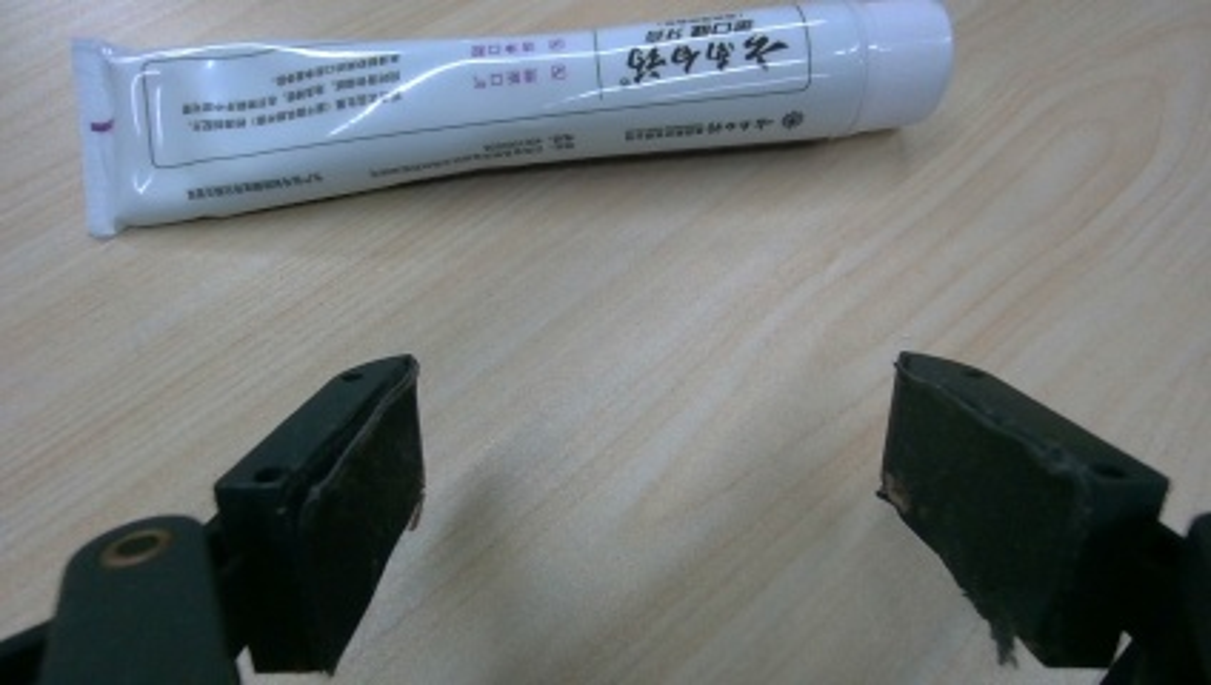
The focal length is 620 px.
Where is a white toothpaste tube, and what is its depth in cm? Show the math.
Position in the image: (229, 129)
Edge pixels: (84, 138), (940, 92)
Apparent size = √((940 − 84)² + (138 − 92)²) = 857 px
Actual size ≈ 20.0 cm
Depth = focal length × actual size / apparent size = 620 × 20.0 / 857 = 14.5 cm
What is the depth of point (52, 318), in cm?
13.6
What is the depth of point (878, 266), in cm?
13.7
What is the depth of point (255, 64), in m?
0.14
